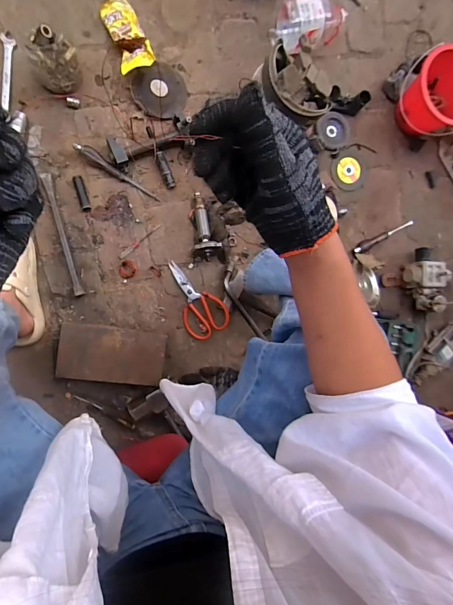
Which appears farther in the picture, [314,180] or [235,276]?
[235,276]

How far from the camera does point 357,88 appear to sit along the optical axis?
86.5 cm

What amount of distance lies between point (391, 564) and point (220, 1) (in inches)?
40.39

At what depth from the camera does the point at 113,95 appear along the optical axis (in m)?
0.741

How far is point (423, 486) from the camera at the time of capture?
0.853ft

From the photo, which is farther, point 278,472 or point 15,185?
point 278,472

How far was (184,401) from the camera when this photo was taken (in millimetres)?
541

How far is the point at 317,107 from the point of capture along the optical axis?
28.91 inches

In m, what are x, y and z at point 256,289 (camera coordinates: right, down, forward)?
(0.055, -0.022, 0.629)

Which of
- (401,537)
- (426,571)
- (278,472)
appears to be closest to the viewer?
(426,571)

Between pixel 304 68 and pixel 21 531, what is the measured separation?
32.82 inches

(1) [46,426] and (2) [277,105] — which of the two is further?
(2) [277,105]

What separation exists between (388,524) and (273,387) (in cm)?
22.0

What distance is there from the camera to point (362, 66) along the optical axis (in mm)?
875

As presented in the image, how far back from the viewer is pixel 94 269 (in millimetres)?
742

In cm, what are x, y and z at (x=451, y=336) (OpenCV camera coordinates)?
(65.0, 10.3, 99.0)

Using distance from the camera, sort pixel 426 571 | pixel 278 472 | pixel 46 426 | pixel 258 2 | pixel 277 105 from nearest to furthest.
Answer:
pixel 426 571 < pixel 278 472 < pixel 46 426 < pixel 277 105 < pixel 258 2

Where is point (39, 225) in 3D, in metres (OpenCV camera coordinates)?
(-0.407, -0.163, 0.710)

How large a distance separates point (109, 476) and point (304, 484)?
10.64 inches

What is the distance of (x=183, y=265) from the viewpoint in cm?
79.8

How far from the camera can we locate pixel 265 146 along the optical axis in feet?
0.775

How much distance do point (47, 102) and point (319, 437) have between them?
32.07 inches

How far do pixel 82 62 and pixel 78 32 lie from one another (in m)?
0.058
